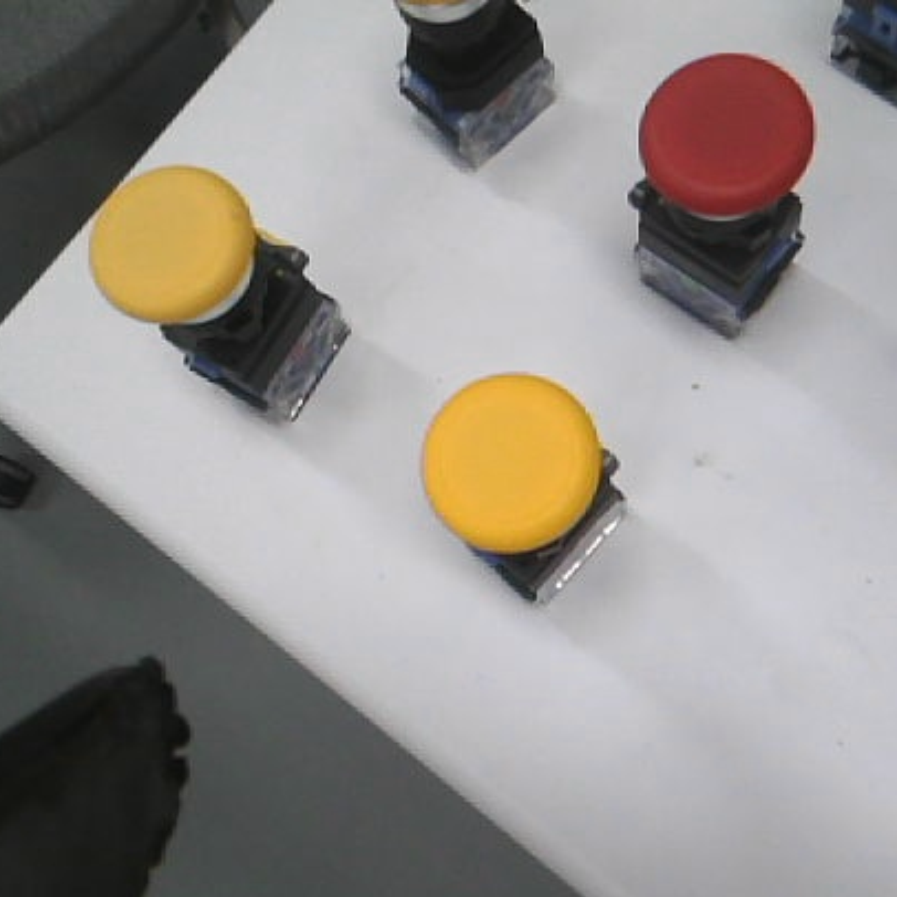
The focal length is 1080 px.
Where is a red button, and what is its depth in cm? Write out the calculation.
Location: (730, 122)
Endpoints: (641, 134), (814, 134)
Size in the image = 814 - 641 = 173 px
Physical size ≈ 3.7 cm
Depth = focal length · physical size / size in the image = 1080 · 3.7 / 173 = 23.1 cm
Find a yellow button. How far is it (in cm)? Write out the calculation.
Location: (513, 462)
Endpoints: (429, 498), (593, 427)
Size in the image = √((593 - 429)² + (498 - 427)²) = 179 px
Physical size ≈ 3.7 cm
Depth = focal length · physical size / size in the image = 1080 · 3.7 / 179 = 22.3 cm
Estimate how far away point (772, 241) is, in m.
0.268
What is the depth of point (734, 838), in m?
0.271
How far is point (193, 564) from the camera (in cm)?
30.6
